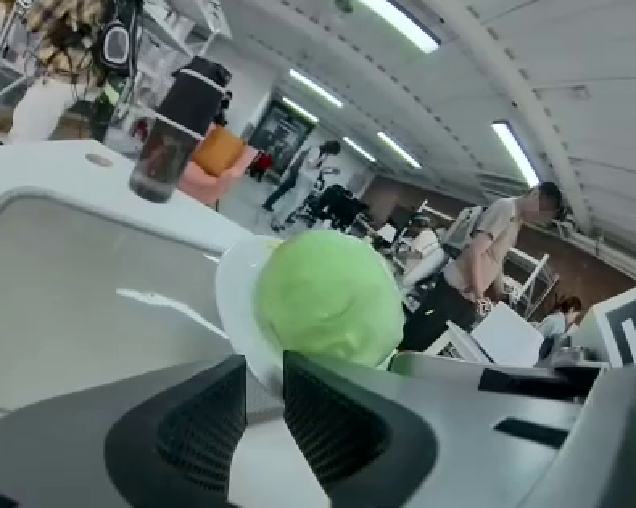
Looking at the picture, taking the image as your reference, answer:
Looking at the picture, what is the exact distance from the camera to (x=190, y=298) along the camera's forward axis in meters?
0.245

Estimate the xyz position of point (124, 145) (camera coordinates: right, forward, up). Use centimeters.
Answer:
(-197.1, 187.6, 112.8)

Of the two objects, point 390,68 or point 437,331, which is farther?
point 390,68

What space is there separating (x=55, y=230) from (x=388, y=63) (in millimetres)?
4004

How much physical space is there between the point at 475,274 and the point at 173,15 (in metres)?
4.050

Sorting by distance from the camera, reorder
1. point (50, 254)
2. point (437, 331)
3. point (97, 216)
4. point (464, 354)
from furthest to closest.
point (437, 331) > point (464, 354) > point (97, 216) > point (50, 254)

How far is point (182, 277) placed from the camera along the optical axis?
263 mm

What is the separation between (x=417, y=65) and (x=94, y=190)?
11.925 feet

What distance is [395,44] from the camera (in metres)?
2.395

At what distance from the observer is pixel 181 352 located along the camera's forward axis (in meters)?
0.184

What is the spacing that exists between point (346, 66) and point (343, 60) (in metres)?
0.376

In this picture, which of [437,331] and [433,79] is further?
[433,79]

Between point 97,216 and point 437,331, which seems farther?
point 437,331

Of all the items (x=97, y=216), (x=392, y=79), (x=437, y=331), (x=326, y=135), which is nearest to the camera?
(x=97, y=216)

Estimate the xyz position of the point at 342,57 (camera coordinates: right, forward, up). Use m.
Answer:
(0.491, 3.071, 2.951)

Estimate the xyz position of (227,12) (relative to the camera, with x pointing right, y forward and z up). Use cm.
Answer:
(-140.3, 296.4, 437.1)

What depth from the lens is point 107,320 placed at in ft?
0.493

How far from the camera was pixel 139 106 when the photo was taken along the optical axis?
187.3 centimetres

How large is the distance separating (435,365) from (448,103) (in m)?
3.983

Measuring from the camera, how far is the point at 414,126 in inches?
168.43

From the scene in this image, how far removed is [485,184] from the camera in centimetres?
394.4

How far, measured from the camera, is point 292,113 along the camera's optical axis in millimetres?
4932

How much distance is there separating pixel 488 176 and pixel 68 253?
5.055 m
